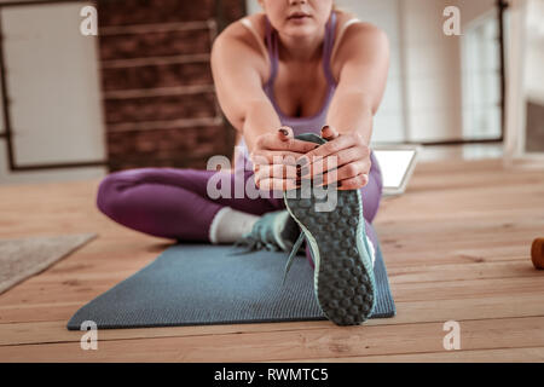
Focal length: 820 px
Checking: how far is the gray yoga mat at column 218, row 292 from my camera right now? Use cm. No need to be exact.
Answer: Depth: 138 cm.
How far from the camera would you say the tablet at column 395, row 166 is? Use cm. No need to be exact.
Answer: About 222 cm.
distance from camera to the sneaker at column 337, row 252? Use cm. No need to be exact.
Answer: 119 cm from the camera.
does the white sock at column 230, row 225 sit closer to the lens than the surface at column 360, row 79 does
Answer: no
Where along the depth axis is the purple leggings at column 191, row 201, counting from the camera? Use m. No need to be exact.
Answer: 1.78 m.
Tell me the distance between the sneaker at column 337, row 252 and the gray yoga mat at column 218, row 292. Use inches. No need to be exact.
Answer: About 11 in apart.
